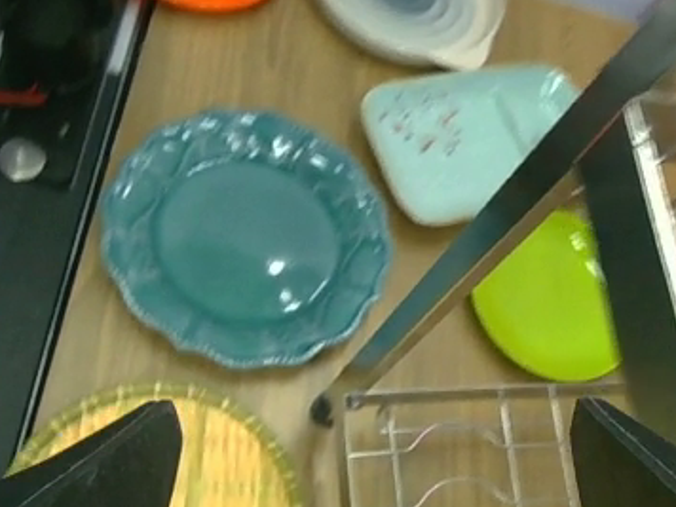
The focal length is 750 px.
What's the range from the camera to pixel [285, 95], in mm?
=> 632 mm
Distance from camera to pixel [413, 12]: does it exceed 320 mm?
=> Yes
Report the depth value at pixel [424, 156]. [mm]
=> 627 mm
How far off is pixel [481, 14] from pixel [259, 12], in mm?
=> 205 mm
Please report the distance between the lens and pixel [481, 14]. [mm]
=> 706 mm
